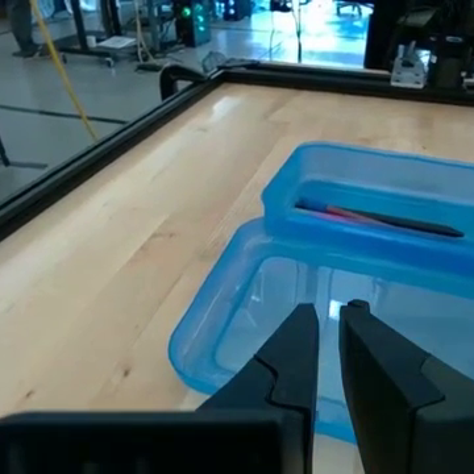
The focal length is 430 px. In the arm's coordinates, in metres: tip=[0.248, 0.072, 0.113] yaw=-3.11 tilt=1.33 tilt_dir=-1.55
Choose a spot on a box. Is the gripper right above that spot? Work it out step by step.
Box: at (385, 278)
Going straight down, the gripper lands: below the picture
Offset right in the picture ≈ 0.065 m
Offset up in the picture ≈ 0.161 m
Picture right, in the arm's axes = (cos(yaw), sin(yaw)) = (cos(-3.11), sin(-3.11)) = (-1.000, -0.032)
Picture up, in the arm's axes = (-sin(yaw), cos(yaw)) = (0.032, -1.000)
Move = offset right · picture right + offset up · picture up = 0.065 · (-1.000, -0.032) + 0.161 · (0.032, -1.000) = (-0.060, -0.163) m
Goal = tip + move = (0.248, 0.072) + (-0.060, -0.163) = (0.188, -0.091) m
Length of the move = √((-0.060)² + (-0.163)²) = 0.174 m
Lined up (within 0.02 m)? 0.174 ≥ 0.02, so no
